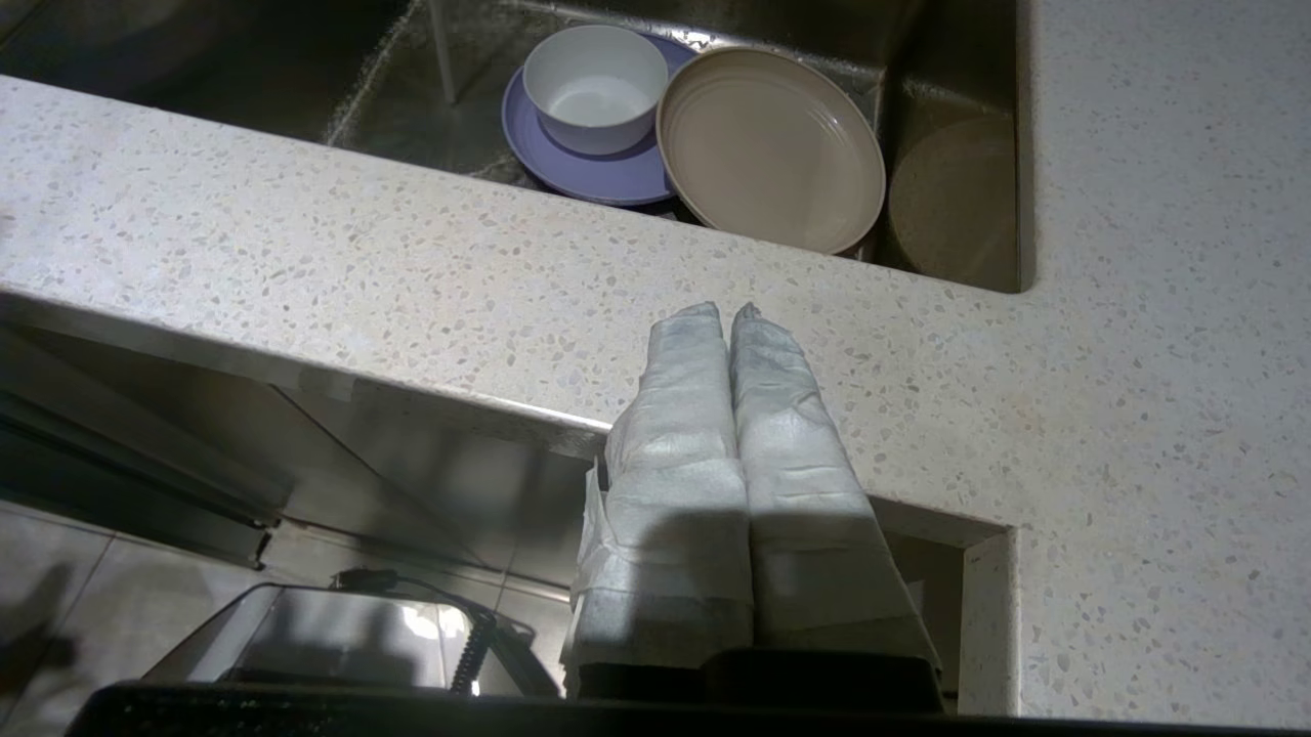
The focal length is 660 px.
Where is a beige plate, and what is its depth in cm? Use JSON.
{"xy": [771, 155], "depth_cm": 52.2}
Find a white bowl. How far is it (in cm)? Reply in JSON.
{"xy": [594, 70], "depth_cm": 55.6}
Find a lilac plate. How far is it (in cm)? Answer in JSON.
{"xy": [621, 180], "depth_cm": 52.6}
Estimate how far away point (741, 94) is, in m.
0.527
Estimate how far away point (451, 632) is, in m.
0.740
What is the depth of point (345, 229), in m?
0.262
